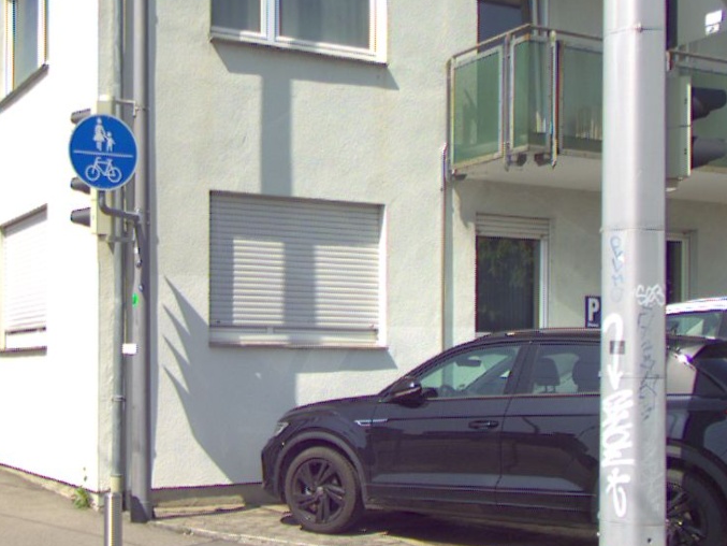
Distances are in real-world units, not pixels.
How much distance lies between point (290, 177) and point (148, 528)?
369cm

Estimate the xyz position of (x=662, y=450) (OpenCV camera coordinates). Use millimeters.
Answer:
(1849, 1098, 7166)

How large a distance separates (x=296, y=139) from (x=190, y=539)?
13.5 feet

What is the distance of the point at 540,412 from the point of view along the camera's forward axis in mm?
7556

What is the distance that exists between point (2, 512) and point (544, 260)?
651cm

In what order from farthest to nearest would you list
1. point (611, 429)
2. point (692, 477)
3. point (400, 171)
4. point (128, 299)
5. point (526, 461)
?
point (400, 171) → point (128, 299) → point (526, 461) → point (692, 477) → point (611, 429)

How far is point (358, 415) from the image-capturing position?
8.24 m

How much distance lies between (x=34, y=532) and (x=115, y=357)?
175 cm

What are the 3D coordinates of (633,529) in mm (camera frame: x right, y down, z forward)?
(1398, 1313, 5913)

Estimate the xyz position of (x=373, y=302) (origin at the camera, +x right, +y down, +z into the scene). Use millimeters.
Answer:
(72, 292, 11016)

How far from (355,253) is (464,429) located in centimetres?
344

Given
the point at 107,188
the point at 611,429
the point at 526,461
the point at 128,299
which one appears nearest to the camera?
the point at 611,429

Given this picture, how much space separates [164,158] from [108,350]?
5.84ft

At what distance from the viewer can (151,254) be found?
9552 mm

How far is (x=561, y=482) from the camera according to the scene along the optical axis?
24.4ft

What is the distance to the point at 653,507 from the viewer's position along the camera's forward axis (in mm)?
5936

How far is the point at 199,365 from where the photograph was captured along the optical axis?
9733mm

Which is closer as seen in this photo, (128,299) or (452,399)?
(452,399)

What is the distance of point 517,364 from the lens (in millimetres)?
7871

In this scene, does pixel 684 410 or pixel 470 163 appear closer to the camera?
pixel 684 410

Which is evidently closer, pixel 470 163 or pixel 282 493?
pixel 282 493

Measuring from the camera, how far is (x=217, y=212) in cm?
1006

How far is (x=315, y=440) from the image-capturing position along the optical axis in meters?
8.72
